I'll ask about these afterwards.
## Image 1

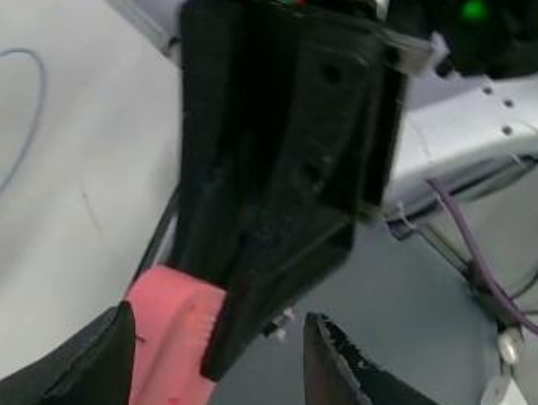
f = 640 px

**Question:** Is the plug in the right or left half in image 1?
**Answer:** Left

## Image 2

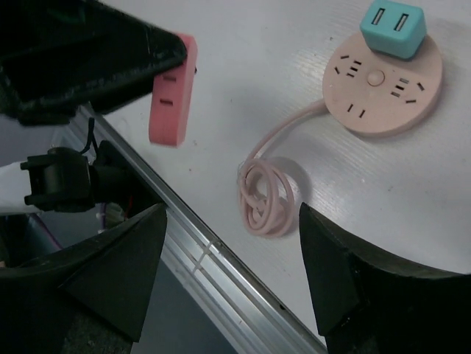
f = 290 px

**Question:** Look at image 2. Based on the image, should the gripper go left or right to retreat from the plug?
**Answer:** Left

